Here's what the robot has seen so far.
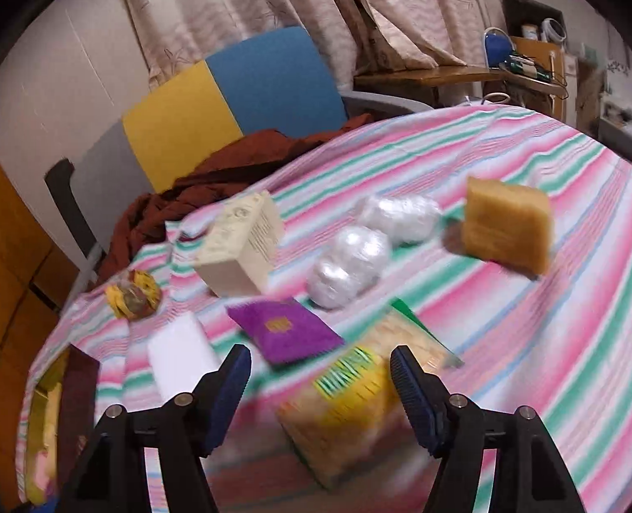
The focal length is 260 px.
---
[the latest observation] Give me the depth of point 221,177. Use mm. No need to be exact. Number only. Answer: 465
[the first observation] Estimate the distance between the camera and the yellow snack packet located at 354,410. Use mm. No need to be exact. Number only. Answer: 111
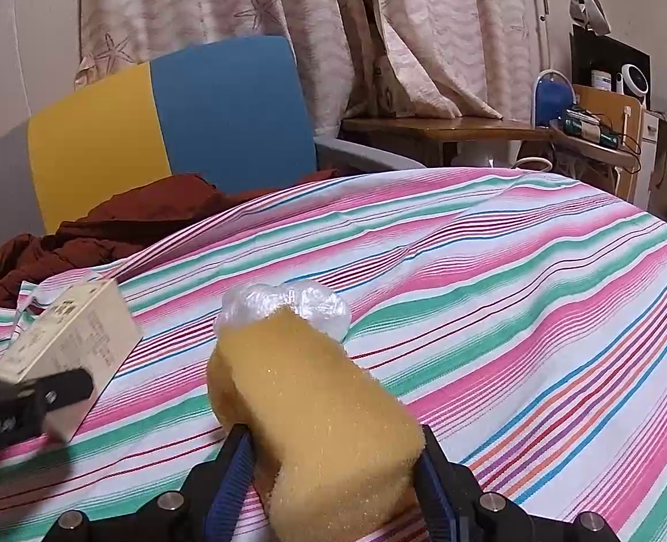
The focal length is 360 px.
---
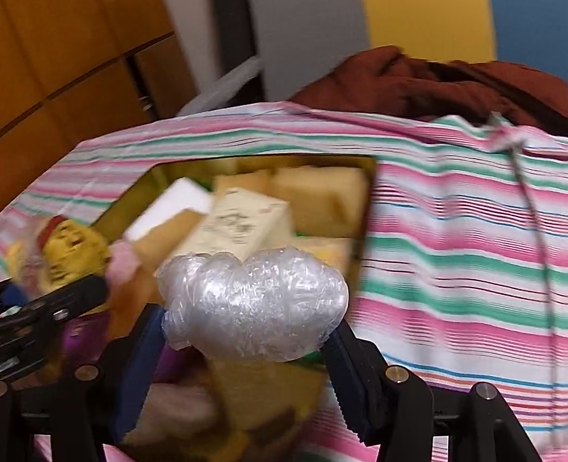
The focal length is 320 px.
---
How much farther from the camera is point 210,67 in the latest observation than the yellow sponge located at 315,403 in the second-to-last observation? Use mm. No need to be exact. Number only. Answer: 1246
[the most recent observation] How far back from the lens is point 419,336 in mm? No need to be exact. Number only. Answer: 201
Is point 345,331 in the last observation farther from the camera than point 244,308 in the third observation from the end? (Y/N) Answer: N
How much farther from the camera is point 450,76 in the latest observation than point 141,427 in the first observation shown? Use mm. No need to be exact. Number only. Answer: 440
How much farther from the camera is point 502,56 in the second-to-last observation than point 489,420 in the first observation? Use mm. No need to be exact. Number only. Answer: 1068
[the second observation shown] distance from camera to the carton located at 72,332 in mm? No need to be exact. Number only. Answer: 161
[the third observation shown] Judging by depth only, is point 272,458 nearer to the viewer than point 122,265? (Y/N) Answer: Y
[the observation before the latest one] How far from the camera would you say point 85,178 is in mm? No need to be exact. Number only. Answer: 720
